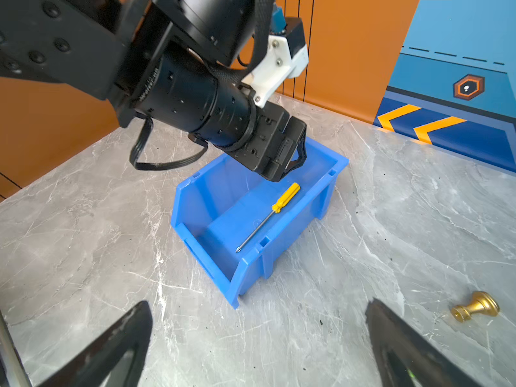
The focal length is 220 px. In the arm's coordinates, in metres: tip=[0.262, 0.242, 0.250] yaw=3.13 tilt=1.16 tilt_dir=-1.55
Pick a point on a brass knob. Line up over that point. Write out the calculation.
Brass knob: pixel (484, 305)
Where the gripper would land: (272, 356)
Offset right in the picture ≈ 0.272 m
Offset up in the picture ≈ 0.043 m
Picture right, in the arm's axes = (cos(yaw), sin(yaw)) = (cos(3.13), sin(3.13)) = (-1.000, 0.012)
Picture up, in the arm's axes = (-sin(yaw), cos(yaw)) = (-0.012, -1.000)
Move = offset right × picture right + offset up × picture up = 0.272 × (-1.000, 0.012) + 0.043 × (-0.012, -1.000) = (-0.273, -0.040) m
New position = tip + move = (0.262, 0.242) + (-0.273, -0.040) = (-0.011, 0.202) m
Length of the move = √((-0.273)² + (-0.040)²) = 0.276 m
Lined up to begin with (within 0.02 m)? 0.276 ≥ 0.02, so no
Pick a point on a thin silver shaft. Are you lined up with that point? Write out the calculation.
Thin silver shaft: pixel (271, 214)
Where the gripper would land: (272, 356)
Offset right in the picture ≈ 0.008 m
Offset up in the picture ≈ 0.198 m
Picture right, in the arm's axes = (cos(yaw), sin(yaw)) = (cos(3.13), sin(3.13)) = (-1.000, 0.012)
Picture up, in the arm's axes = (-sin(yaw), cos(yaw)) = (-0.012, -1.000)
Move = offset right × picture right + offset up × picture up = 0.008 × (-1.000, 0.012) + 0.198 × (-0.012, -1.000) = (-0.010, -0.198) m
New position = tip + move = (0.262, 0.242) + (-0.010, -0.198) = (0.252, 0.044) m
Length of the move = √((-0.010)² + (-0.198)²) = 0.198 m
Lined up (within 0.02 m)? 0.198 ≥ 0.02, so no
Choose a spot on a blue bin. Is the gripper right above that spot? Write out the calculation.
Blue bin: pixel (226, 198)
Where the gripper would land: (272, 356)
Offset right in the picture ≈ -0.074 m
Offset up in the picture ≈ 0.218 m
Picture right, in the arm's axes = (cos(yaw), sin(yaw)) = (cos(3.13), sin(3.13)) = (-1.000, 0.012)
Picture up, in the arm's axes = (-sin(yaw), cos(yaw)) = (-0.012, -1.000)
Move = offset right × picture right + offset up × picture up = -0.074 × (-1.000, 0.012) + 0.218 × (-0.012, -1.000) = (0.071, -0.219) m
New position = tip + move = (0.262, 0.242) + (0.071, -0.219) = (0.333, 0.023) m
Length of the move = √(0.071² + (-0.219)²) = 0.230 m
Lined up (within 0.02 m)? 0.230 ≥ 0.02, so no
